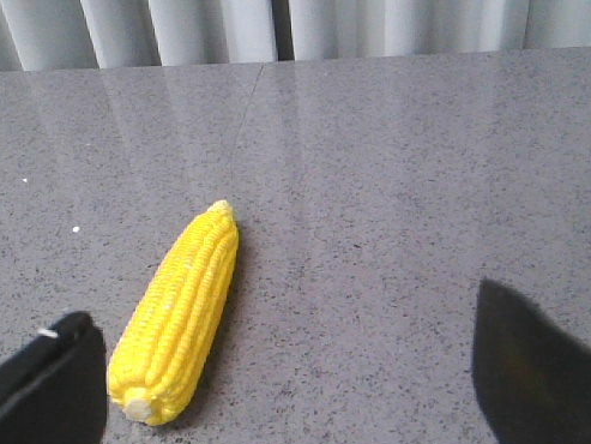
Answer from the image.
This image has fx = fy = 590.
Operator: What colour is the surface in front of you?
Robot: Speckled grey
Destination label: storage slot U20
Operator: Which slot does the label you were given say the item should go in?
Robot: The label says it should go in slot U20.
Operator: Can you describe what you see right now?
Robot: A yellow toy-like ear of corn lies on a speckled grey surface between two dark, blurry gripper fingers, with a pale ridged panel in the background.
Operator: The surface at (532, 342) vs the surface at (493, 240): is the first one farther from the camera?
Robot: No
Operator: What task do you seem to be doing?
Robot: I seem to be reaching for the object on the surface, perhaps to pick it up.
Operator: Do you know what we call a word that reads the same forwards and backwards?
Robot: A palindrome
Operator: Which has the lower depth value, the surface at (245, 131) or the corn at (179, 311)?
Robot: the corn at (179, 311)
